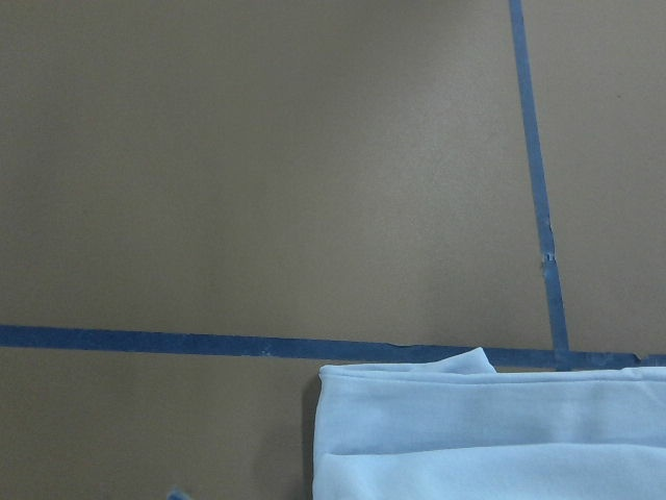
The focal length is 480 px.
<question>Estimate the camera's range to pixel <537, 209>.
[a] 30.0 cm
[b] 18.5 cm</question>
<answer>[a]</answer>
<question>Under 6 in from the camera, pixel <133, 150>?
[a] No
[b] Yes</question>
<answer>[a]</answer>
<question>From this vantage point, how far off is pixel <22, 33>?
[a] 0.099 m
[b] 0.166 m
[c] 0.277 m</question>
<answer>[c]</answer>
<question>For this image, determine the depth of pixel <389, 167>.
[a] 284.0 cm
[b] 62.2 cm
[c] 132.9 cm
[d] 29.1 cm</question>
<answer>[d]</answer>
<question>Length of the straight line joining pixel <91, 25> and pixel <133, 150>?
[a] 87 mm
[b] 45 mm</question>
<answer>[a]</answer>
